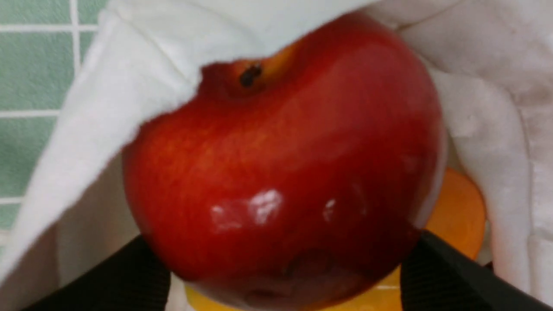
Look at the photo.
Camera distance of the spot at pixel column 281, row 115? 7.5 centimeters.
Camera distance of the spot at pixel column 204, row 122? 7.7 centimeters.
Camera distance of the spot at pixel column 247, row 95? 7.9 centimeters.
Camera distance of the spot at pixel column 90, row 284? 8.3 centimeters.
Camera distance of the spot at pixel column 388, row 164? 7.8 centimeters.
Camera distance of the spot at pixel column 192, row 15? 7.9 centimeters.
